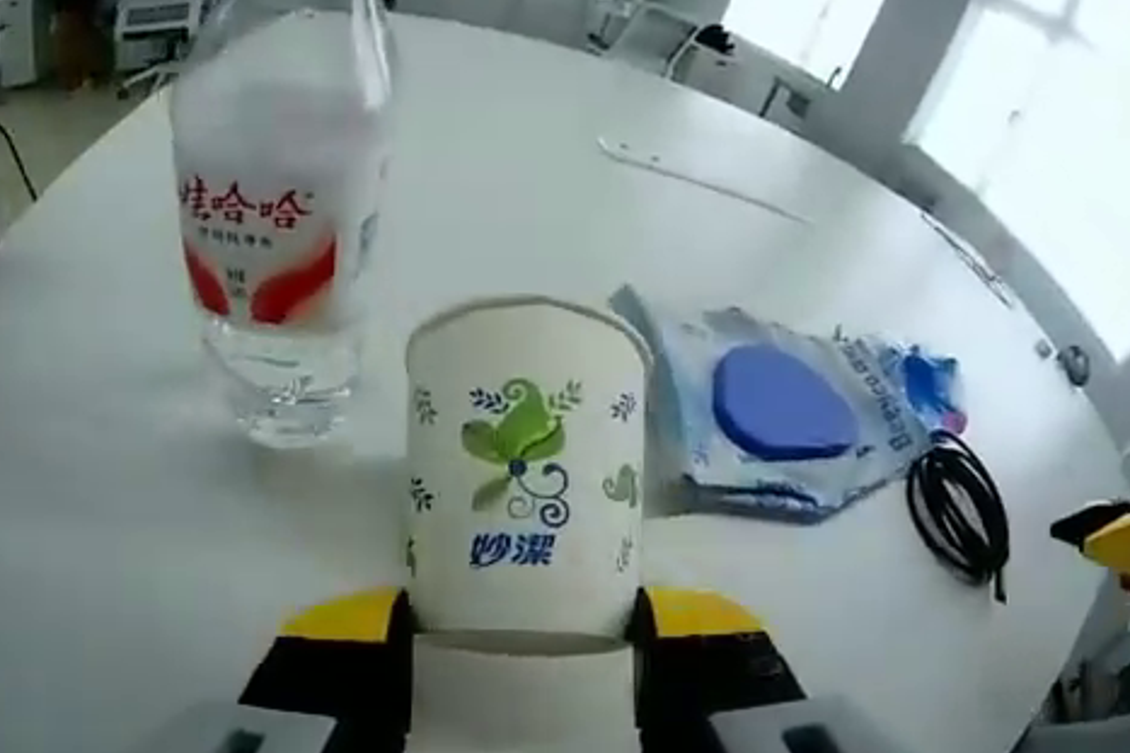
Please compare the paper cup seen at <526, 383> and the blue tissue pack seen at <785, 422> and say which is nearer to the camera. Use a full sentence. Between the paper cup seen at <526, 383> and the blue tissue pack seen at <785, 422>, the one more in the foreground is the paper cup.
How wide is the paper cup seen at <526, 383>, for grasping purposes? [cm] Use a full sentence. The span of the paper cup seen at <526, 383> from edge to edge is 5.2 centimetres.
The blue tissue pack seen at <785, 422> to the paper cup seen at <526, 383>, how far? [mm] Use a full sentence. Going straight from the blue tissue pack seen at <785, 422> to the paper cup seen at <526, 383> covers 187 millimetres.
